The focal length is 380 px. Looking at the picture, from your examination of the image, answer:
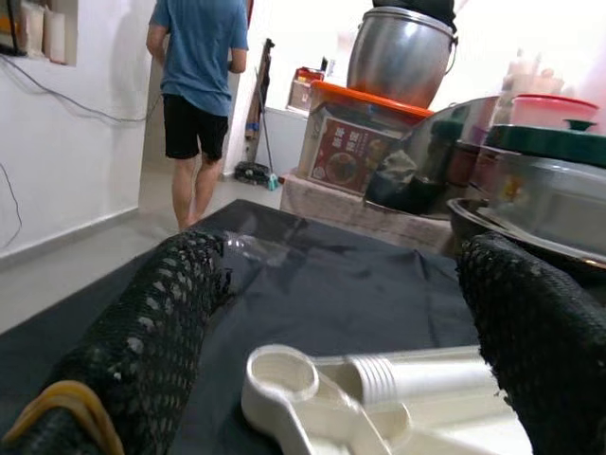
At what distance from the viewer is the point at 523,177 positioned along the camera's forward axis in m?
0.756

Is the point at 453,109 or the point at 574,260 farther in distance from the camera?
the point at 453,109

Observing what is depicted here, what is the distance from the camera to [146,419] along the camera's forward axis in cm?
6.0

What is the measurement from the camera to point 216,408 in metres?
0.283

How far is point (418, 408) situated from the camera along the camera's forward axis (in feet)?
0.932

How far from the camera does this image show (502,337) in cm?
8.0

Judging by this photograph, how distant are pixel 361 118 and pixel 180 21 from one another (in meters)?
1.022

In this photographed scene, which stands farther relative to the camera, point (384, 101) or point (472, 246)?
point (384, 101)

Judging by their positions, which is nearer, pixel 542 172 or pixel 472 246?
pixel 472 246

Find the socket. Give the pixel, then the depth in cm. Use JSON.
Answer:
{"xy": [281, 373], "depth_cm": 29.5}

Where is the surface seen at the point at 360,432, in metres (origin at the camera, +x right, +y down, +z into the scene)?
(0.038, 0.139, 0.259)

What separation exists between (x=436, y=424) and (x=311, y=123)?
3.154ft

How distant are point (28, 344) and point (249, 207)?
0.491 metres

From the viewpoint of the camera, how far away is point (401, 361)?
0.323 m

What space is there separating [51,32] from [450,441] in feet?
5.813

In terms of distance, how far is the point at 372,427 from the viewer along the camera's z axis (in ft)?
0.835

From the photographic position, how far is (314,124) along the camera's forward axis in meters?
1.118

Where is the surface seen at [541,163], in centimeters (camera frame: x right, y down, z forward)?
(42.9, -11.1, 69.3)
